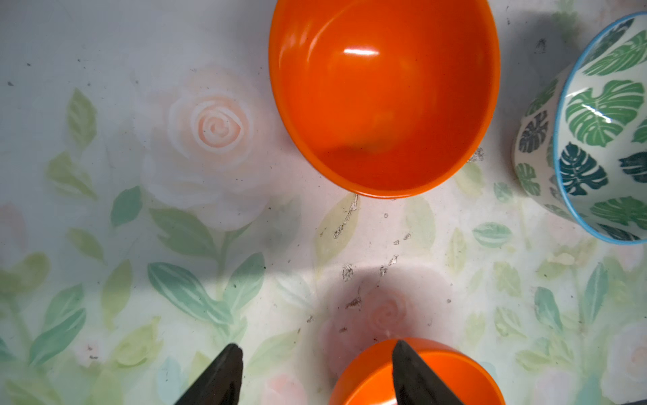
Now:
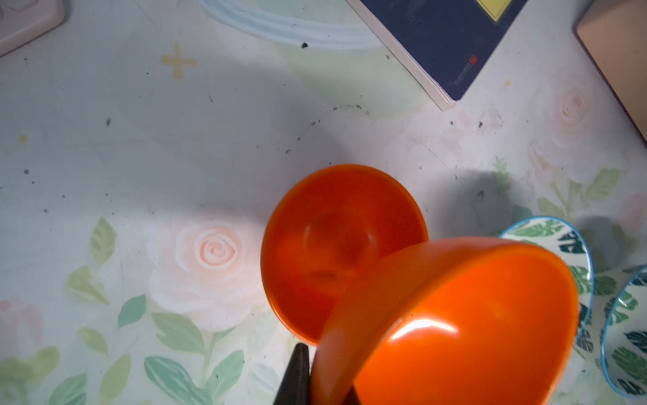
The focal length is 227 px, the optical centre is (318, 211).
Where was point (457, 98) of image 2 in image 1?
out of view
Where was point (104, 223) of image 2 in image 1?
[81, 97]
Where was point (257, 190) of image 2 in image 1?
[259, 49]
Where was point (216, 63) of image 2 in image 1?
out of view
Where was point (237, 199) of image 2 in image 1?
[236, 61]
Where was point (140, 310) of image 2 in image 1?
[136, 205]
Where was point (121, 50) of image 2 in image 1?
out of view
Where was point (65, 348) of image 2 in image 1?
[55, 254]
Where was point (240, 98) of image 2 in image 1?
out of view
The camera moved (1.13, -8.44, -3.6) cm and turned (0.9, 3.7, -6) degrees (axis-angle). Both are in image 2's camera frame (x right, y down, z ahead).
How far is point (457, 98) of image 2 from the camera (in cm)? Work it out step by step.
Same point in image 1: out of view, so can't triangulate
Estimated depth ≈ 19.3 cm
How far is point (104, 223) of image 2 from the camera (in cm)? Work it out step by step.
Same point in image 1: (81, 97)
Lens distortion: small
Without the rotation = (81, 97) rotated by (-0.9, -3.7, 6) degrees = (65, 67)
Parallax in y = 67 − 223 = -156 px
Pixels from centre = 67 − 211 = -144 px
Depth = (focal length × move down − pixels from centre × move ahead) / parallax = (227 × (-8.44) − (-144) × (-3.6)) / (-156) = (-1915.88 − 518.4) / (-156) = -2434.28 / (-156) = 15.6 cm
